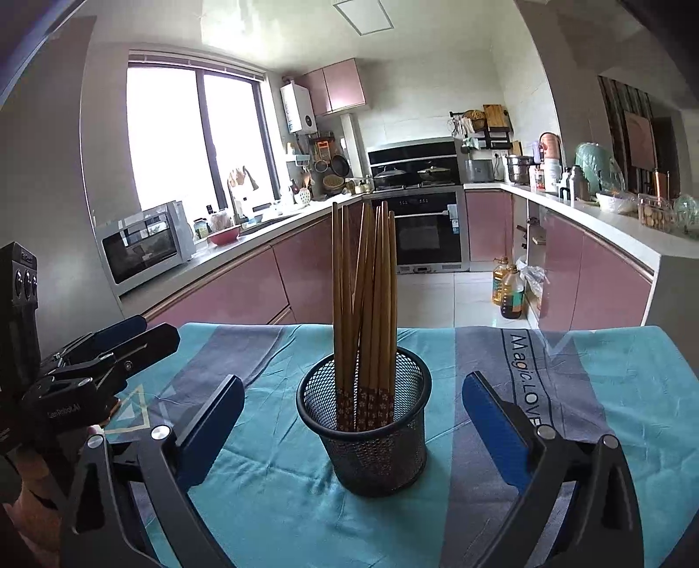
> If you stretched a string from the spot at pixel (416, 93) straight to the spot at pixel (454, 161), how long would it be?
2.8 feet.
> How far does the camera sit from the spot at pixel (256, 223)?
5.5 feet.
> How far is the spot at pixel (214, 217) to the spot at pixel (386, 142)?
6.4 feet.
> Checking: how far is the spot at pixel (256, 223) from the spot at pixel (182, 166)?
2.2 feet.
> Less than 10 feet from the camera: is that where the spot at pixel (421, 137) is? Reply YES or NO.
YES.
